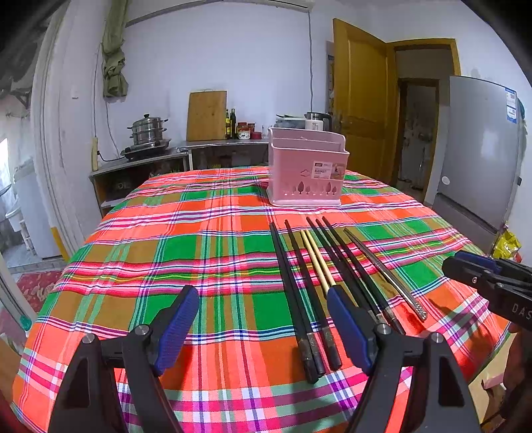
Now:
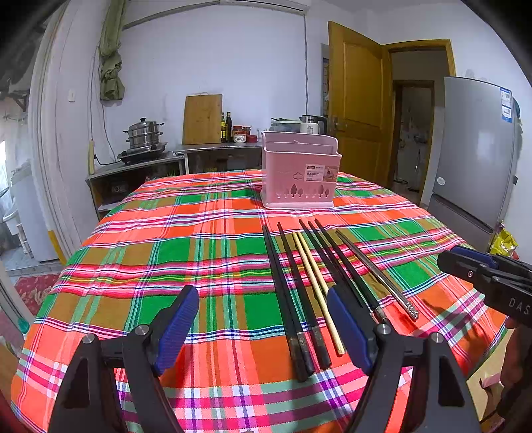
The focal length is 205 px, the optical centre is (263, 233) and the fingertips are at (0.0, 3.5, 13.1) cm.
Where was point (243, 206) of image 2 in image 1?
[250, 203]
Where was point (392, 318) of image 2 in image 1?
[401, 318]
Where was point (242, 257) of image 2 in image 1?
[249, 255]
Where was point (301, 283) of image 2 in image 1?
[310, 282]
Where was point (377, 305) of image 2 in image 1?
[386, 306]
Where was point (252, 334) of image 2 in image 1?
[262, 334]
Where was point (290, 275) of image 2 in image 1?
[299, 274]
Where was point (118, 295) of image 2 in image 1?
[122, 294]
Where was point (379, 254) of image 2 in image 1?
[387, 253]
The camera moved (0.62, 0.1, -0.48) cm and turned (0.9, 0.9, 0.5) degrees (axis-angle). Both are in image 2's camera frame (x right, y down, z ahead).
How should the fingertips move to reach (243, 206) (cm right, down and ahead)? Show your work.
Match in image 1: (250, 203)
Lens distortion: small
Without the rotation = (250, 203) rotated by (-0.9, -0.9, -0.5) degrees = (247, 206)
Disparity in x = 247 - 243 = 4 px, too small to triangulate
Estimated depth ≈ 38.2 cm
Right of the camera = (x - centre x) * depth / focal length = (243 - 263) * 38.2 / 205 = -3.7 cm
Down from the camera = (y - centre y) * depth / focal length = (206 - 233) * 38.2 / 205 = -5.0 cm
Offset = (right, down, depth) - fingertips = (-3.7, -5.0, 38.2) - (0.0, 3.5, 13.1) = (-3.7, -8.5, 25.1) cm
Between the fingers? no
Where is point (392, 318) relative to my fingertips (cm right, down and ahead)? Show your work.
Match in image 1: (401, 318)
Lens distortion: too large to triangulate
Estimated depth ≈ 16.3 cm
Right of the camera ≈ 12.9 cm
Down from the camera ≈ 8.6 cm
Offset = (right, down, depth) - fingertips = (12.9, 8.6, 16.3) - (0.0, 3.5, 13.1) = (12.9, 5.1, 3.2) cm
Between the fingers? no
